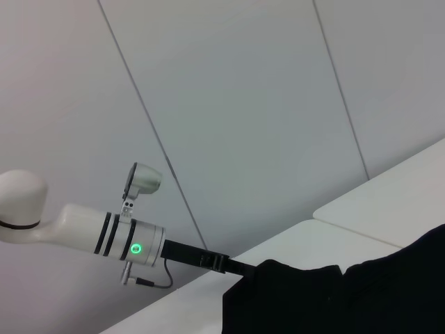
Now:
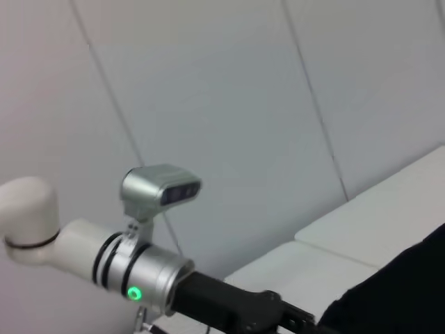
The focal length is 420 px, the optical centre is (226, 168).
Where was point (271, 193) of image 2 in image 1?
[290, 170]
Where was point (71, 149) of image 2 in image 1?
[88, 120]
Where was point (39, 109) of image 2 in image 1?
[56, 78]
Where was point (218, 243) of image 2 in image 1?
[234, 219]
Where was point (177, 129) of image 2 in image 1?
[195, 102]
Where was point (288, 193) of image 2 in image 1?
[307, 170]
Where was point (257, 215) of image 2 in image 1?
[275, 192]
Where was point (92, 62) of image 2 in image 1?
[110, 31]
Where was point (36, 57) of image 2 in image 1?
[53, 24]
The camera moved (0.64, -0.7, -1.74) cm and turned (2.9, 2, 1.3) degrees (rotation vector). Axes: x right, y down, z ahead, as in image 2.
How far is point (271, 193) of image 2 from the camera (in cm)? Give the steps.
In image 1: (290, 170)
Lens distortion: small
Without the rotation = (290, 170) rotated by (-2.9, -2, -1.3) degrees = (275, 190)
Parallax in x = 275 - 271 = 4 px, too small to triangulate
Depth by eye ≈ 92.7 cm
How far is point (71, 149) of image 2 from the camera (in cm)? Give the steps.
In image 1: (88, 120)
Lens distortion: small
Without the rotation = (88, 120) rotated by (-2.9, -2, -1.3) degrees = (71, 144)
Parallax in y = 144 - 149 = -5 px, too small to triangulate
Depth by eye ≈ 78.9 cm
